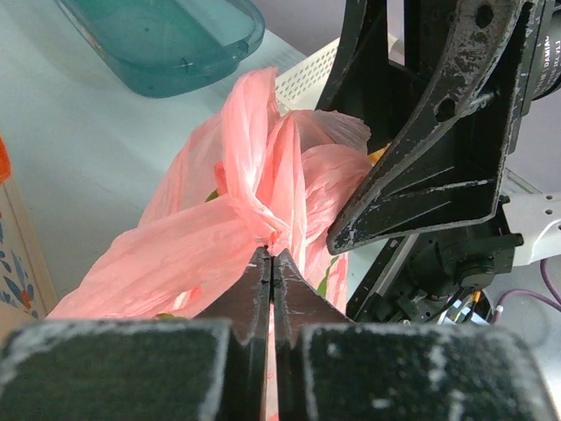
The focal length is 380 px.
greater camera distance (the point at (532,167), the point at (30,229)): the point at (532,167)
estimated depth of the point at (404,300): 45.5 centimetres
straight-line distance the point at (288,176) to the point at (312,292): 7.3 centimetres
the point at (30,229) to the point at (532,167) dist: 75.3 centimetres
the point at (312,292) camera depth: 9.9 centimetres
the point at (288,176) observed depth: 16.3 centimetres
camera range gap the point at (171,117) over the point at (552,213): 17.8 centimetres
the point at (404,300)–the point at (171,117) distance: 39.8 centimetres
